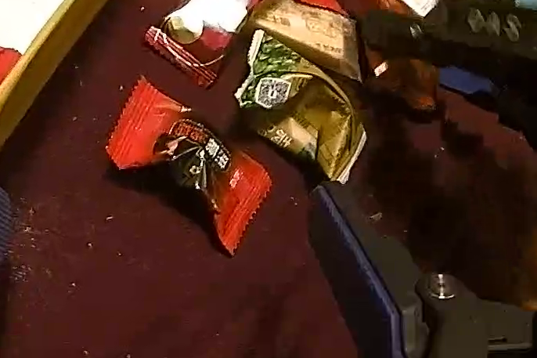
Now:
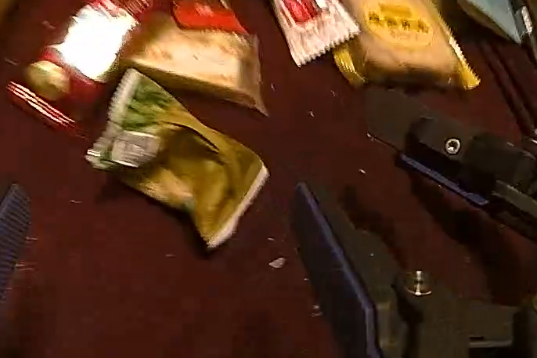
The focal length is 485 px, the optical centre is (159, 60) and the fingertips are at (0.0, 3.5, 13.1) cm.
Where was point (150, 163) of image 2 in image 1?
[281, 108]
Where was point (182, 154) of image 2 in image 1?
[310, 104]
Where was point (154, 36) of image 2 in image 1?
[273, 5]
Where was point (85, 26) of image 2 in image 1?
out of view
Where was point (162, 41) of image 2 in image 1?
[280, 10]
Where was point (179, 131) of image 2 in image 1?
[311, 81]
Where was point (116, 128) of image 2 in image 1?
[254, 74]
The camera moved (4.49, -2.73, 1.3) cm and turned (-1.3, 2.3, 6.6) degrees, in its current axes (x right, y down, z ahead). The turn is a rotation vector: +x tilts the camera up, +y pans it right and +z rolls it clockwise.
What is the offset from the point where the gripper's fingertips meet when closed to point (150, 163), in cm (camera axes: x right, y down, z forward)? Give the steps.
Match in image 1: (281, 108)
Lens distortion: small
Without the rotation = (281, 108) rotated by (1.3, -2.3, -6.6) degrees = (264, 83)
Shift in x = 264 - 150 = 114 px
Pixels from centre = 264 - 159 = 105 px
Depth = (focal length * move right - pixels from centre * move ahead) / shift = (485 * 4.49 - 105 * 1.3) / 114 = (2177.65 - 136.5) / 114 = 2041.15 / 114 = 17.9 cm
Right of the camera = (x - centre x) * depth / focal length = (150 - 159) * 17.9 / 485 = -0.3 cm
Down from the camera = (y - centre y) * depth / focal length = (163 - 60) * 17.9 / 485 = 3.8 cm
Offset = (right, down, depth) - fingertips = (-0.3, 3.8, 17.9) - (0.0, 3.5, 13.1) = (-0.3, 0.3, 4.8) cm
Between the fingers? no
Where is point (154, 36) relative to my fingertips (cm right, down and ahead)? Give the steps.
Match in image 1: (273, 5)
Lens distortion: small
Without the rotation = (273, 5) rotated by (1.3, -2.3, -6.6) degrees = (245, -17)
Shift in x = 245 - 154 = 91 px
Pixels from centre = 245 - 159 = 86 px
Depth = (focal length * move right - pixels from centre * move ahead) / shift = (485 * 4.49 - 86 * 1.3) / 91 = (2177.65 - 111.8) / 91 = 2065.85 / 91 = 22.7 cm
Right of the camera = (x - centre x) * depth / focal length = (154 - 159) * 22.7 / 485 = -0.2 cm
Down from the camera = (y - centre y) * depth / focal length = (36 - 60) * 22.7 / 485 = -1.1 cm
Offset = (right, down, depth) - fingertips = (-0.2, -1.1, 22.7) - (0.0, 3.5, 13.1) = (-0.2, -4.6, 9.6) cm
Between the fingers? no
